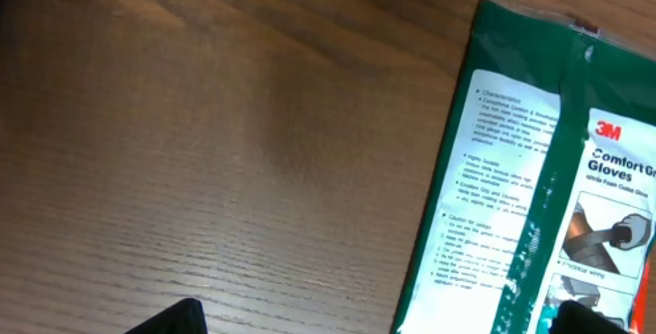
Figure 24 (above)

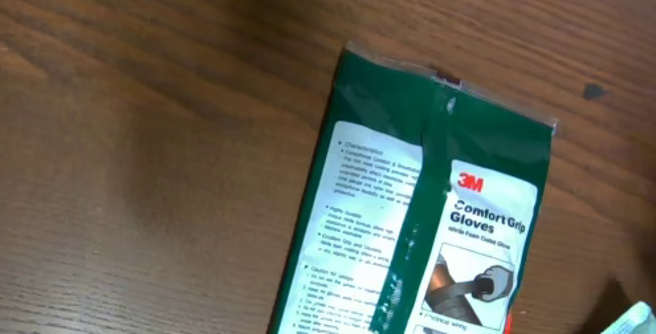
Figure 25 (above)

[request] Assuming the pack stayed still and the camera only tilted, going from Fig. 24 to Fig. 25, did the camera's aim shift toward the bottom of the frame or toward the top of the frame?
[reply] toward the top of the frame
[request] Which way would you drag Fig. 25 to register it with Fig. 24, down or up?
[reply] up
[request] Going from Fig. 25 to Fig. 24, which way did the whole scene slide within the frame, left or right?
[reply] right
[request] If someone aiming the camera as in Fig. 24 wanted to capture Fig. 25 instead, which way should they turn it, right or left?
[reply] right
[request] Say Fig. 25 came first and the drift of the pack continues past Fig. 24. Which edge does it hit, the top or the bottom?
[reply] the top
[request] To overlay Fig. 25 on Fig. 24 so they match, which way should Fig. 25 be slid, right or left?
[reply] right
